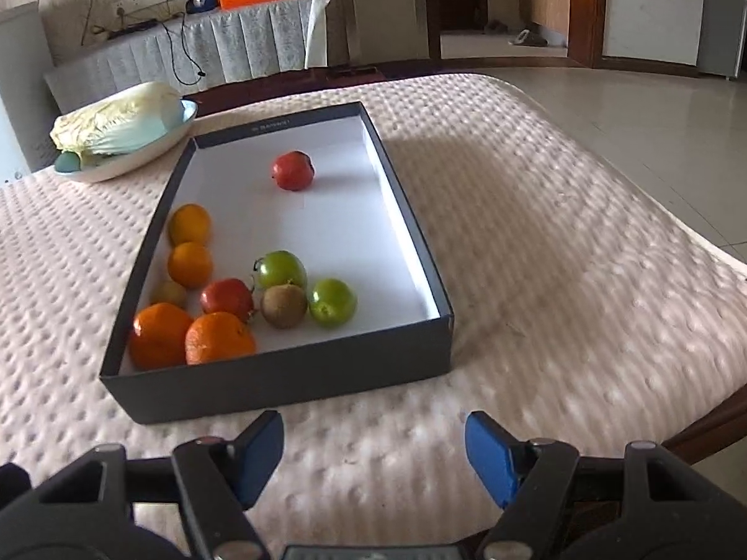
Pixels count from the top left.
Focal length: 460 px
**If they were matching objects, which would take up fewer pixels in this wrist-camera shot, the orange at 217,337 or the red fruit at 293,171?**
The red fruit

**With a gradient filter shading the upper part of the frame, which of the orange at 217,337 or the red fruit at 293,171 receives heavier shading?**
The red fruit

